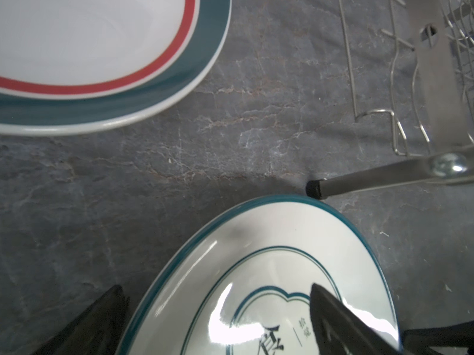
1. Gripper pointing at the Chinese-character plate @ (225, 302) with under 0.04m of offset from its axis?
yes
